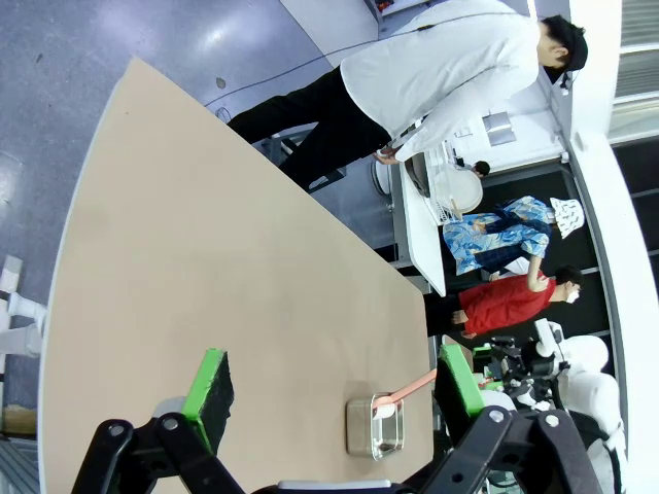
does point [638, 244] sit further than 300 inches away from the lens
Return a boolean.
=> false
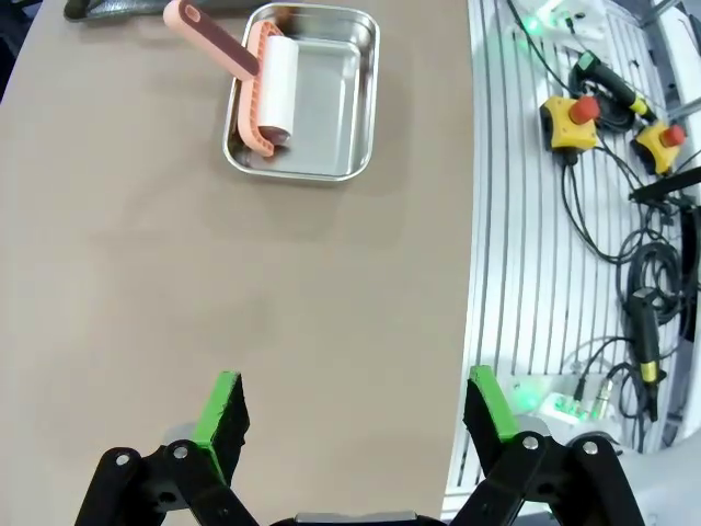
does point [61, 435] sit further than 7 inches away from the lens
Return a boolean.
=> true
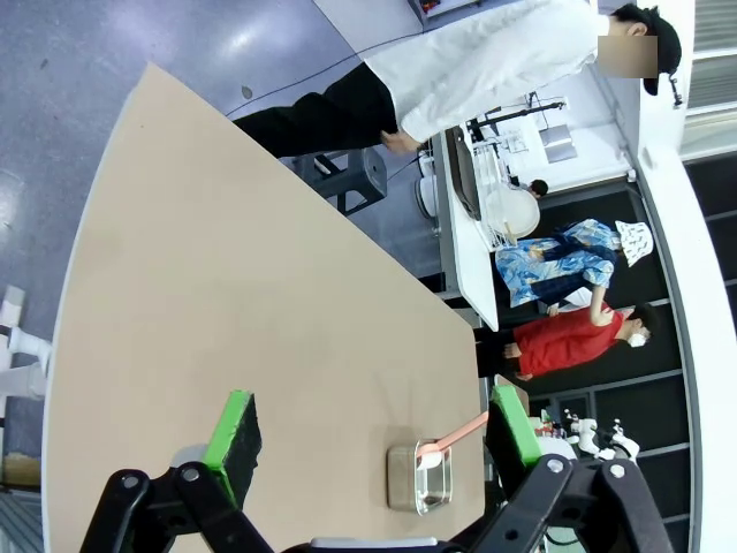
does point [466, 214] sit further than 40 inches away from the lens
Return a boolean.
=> true
